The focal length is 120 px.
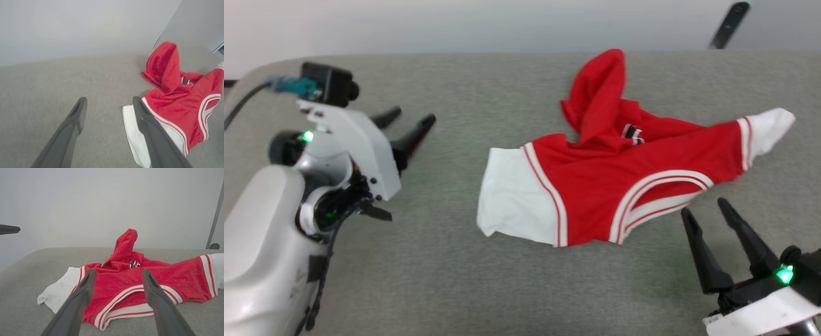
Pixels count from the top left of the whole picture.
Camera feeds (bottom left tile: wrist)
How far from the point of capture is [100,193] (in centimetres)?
56.8

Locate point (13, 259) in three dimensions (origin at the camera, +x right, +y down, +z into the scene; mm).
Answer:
(-828, 64, 982)

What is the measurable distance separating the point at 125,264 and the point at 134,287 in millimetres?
59

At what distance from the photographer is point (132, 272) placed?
251 mm

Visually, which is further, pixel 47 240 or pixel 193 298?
pixel 47 240

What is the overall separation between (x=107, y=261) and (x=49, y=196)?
618mm

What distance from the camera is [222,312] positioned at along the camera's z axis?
0.188m

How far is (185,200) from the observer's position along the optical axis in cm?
46.0

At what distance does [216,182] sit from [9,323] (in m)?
0.762

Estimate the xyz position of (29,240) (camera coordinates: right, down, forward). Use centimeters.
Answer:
(-59.4, -7.8, 84.7)

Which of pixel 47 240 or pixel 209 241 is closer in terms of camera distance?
pixel 209 241

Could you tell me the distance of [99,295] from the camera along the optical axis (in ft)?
0.796

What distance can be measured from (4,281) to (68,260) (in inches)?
9.24

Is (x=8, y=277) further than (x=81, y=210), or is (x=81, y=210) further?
(x=81, y=210)

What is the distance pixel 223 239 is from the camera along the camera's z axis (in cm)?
48.8

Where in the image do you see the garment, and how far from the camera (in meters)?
(136, 282), 0.237 meters

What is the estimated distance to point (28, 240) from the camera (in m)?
0.845

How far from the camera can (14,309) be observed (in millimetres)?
291
